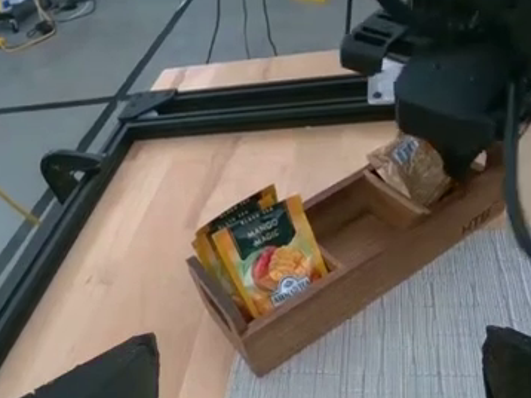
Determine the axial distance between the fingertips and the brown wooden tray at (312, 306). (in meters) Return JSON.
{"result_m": 0.192}
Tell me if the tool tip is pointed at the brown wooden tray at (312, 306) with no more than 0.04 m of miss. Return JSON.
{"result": false}
